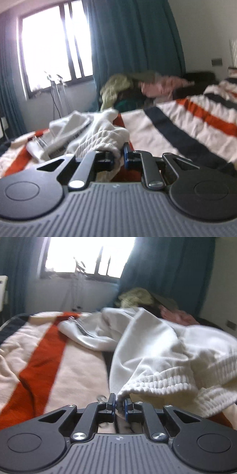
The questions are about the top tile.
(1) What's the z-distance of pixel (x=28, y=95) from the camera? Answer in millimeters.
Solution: It's 1651mm away.
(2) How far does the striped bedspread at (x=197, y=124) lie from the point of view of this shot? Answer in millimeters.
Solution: Looks like 482mm.
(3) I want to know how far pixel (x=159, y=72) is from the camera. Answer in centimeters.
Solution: 180.1cm.
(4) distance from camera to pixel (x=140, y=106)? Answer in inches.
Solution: Pixel (x=140, y=106) sits about 53.2in away.
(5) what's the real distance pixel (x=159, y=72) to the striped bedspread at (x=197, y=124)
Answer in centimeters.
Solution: Approximately 150.8cm.
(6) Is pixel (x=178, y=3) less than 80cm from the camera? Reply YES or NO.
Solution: NO
